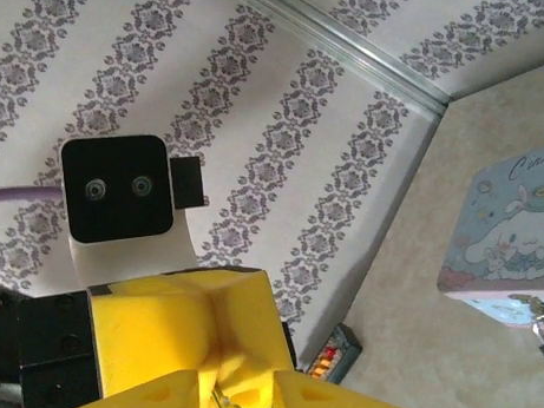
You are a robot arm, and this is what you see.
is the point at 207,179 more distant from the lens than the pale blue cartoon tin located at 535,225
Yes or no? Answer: Yes.
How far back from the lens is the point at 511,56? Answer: 63.8 centimeters.
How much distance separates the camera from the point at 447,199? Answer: 62.8 centimeters.
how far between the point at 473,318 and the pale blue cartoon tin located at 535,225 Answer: 15.1 centimeters.
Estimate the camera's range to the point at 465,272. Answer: 39.9 centimeters.
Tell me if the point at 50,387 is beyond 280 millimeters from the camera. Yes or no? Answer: No.
